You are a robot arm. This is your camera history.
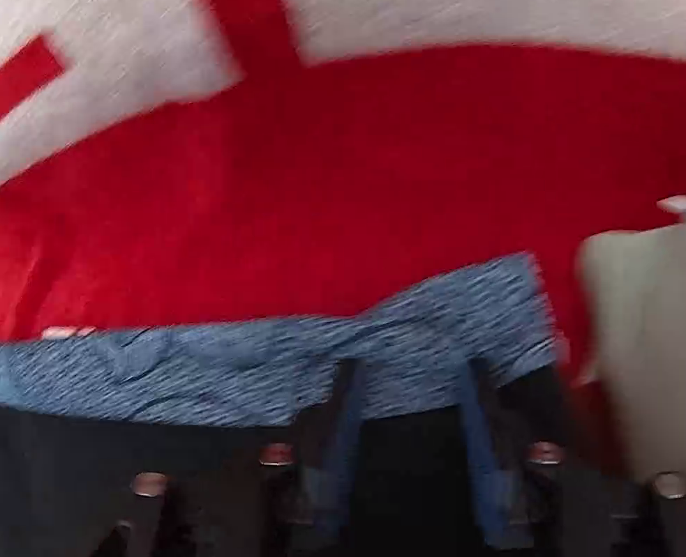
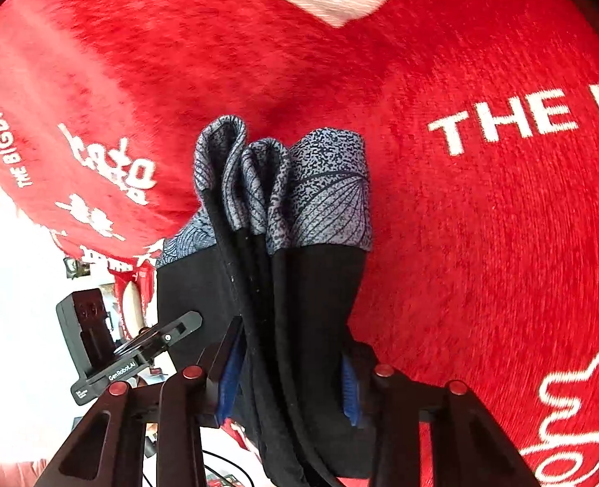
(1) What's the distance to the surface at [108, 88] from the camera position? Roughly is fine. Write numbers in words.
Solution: twelve centimetres
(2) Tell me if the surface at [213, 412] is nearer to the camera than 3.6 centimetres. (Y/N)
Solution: N
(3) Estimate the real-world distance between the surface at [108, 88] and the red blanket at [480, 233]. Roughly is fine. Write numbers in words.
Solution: twenty-six centimetres
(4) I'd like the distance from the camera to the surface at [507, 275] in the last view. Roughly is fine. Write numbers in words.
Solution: ten centimetres
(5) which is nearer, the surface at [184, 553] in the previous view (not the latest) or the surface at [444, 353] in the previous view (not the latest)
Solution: the surface at [184, 553] in the previous view (not the latest)
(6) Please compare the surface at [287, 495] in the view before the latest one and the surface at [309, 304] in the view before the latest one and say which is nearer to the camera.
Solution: the surface at [287, 495] in the view before the latest one
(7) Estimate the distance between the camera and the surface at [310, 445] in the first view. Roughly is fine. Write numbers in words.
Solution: nine centimetres
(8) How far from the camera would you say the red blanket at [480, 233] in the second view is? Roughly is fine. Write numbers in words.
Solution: twelve centimetres
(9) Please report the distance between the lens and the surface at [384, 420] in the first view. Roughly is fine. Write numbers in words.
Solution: twelve centimetres
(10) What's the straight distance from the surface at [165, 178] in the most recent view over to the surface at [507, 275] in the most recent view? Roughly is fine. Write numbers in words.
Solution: thirty-two centimetres
